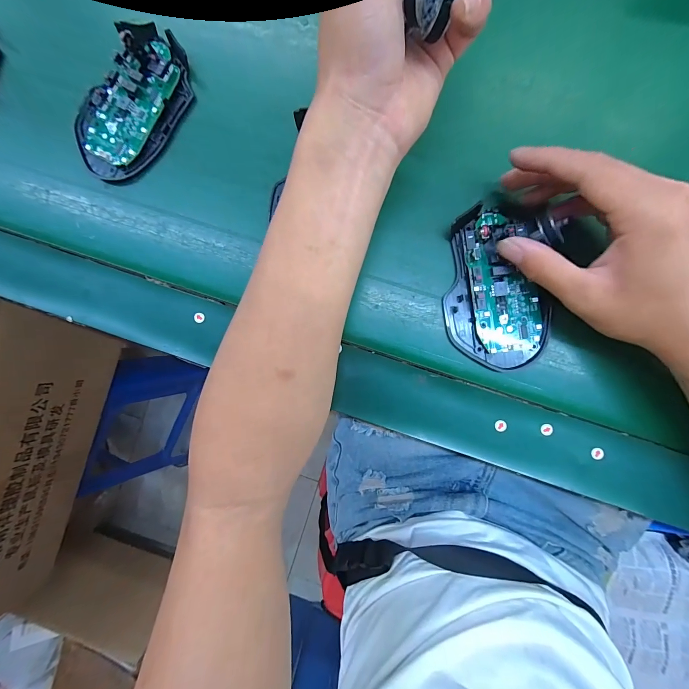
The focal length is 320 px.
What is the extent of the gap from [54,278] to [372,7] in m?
0.284

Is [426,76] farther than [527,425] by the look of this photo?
No

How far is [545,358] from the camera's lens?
0.229 meters

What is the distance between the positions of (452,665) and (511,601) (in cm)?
8.1

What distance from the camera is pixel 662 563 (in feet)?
1.862

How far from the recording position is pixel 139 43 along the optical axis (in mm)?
238

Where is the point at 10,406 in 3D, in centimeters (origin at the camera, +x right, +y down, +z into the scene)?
(-42.7, 7.9, 40.9)

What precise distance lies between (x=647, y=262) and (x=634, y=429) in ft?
0.434

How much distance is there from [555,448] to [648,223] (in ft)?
0.496

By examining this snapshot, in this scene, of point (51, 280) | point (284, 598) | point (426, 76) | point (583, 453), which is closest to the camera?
point (426, 76)

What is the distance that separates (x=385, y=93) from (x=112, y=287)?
23.5cm

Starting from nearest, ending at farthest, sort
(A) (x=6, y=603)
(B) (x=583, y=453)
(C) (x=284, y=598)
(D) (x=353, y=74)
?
(D) (x=353, y=74), (C) (x=284, y=598), (B) (x=583, y=453), (A) (x=6, y=603)

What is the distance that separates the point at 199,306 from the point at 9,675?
3.698 ft

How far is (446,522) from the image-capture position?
0.355 m

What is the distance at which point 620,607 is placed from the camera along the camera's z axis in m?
0.572

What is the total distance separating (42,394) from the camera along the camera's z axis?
1.466 feet

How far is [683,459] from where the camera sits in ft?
0.728

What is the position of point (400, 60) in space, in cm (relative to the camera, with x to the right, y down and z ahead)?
(2.6, -13.2, 14.8)

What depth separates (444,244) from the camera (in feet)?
0.783

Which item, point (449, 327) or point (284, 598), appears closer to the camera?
point (284, 598)

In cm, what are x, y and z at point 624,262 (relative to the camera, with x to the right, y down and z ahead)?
(15.2, -4.4, 17.3)

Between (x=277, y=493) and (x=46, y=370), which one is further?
(x=46, y=370)

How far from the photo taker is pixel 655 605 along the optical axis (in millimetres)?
568
